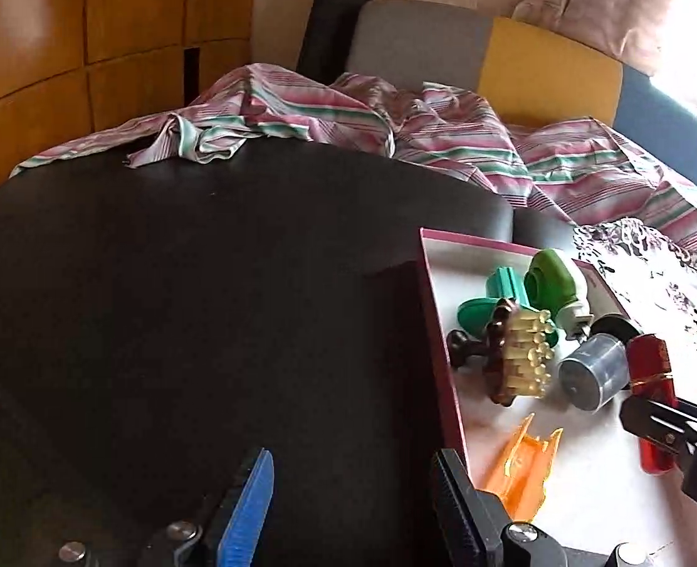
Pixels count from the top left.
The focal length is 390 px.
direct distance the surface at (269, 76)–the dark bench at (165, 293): 60 cm.
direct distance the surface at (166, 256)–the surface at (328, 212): 17 cm.
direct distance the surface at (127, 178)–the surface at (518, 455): 54 cm.
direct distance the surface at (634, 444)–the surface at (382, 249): 27 cm.
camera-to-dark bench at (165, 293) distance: 28 cm.
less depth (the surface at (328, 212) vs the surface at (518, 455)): The surface at (518, 455).
